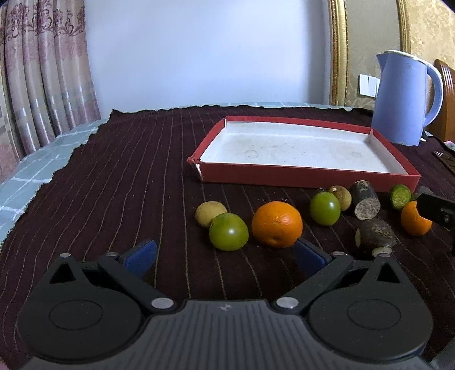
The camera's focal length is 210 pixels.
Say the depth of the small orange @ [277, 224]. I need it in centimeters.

16.7 centimeters or so.

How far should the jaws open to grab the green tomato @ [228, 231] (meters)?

Around 0.033 meters, I'd say.

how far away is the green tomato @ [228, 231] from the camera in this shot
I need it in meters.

Approximately 0.172 meters.

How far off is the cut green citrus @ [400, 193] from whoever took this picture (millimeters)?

The cut green citrus @ [400, 193] sits about 193 millimeters away.

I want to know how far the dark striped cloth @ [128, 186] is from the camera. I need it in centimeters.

Maybe 28.1 centimeters.

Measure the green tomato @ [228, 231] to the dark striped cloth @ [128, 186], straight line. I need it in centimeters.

Somewhere around 18.1 centimeters.

